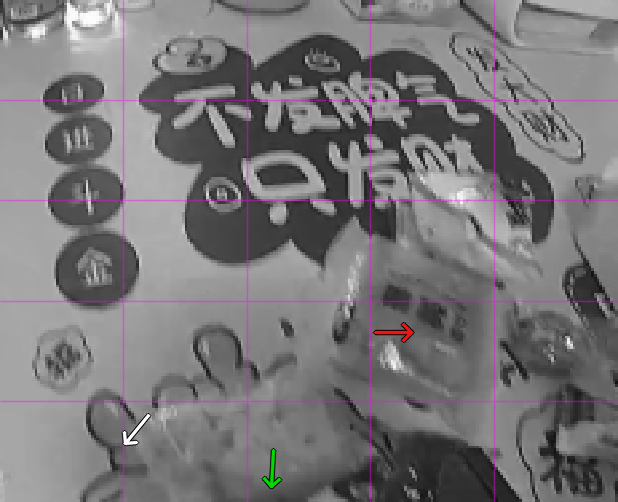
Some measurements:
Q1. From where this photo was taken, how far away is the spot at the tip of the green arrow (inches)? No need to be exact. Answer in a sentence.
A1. The depth of the spot at the tip of the green arrow is 10 inches.

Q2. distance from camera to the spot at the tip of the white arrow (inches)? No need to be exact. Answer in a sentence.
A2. The spot at the tip of the white arrow appears at a camera distance of 11 inches.

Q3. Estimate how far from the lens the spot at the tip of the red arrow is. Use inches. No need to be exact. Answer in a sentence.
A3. The distance from the camera to the spot at the tip of the red arrow comes out to 12 inches.

